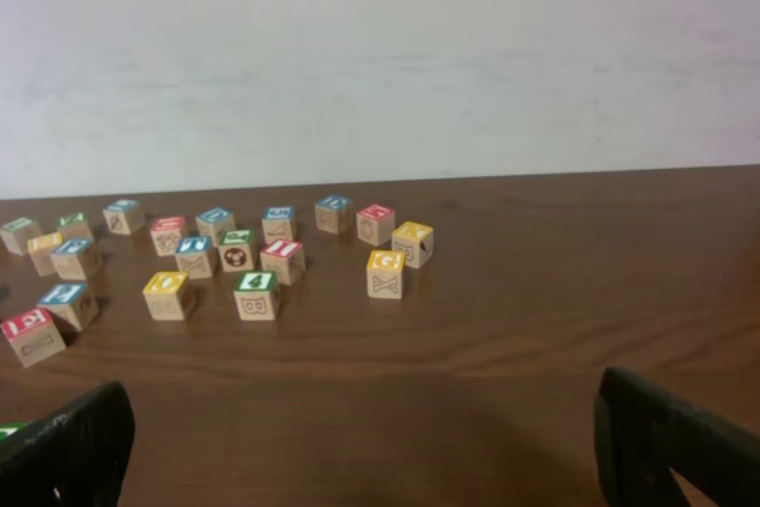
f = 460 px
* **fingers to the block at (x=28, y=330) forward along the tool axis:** 212 mm.
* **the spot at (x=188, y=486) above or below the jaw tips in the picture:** Below.
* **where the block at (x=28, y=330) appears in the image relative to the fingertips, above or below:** Above.
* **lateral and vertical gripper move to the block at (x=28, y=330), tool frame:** 247 mm left, then 124 mm down.
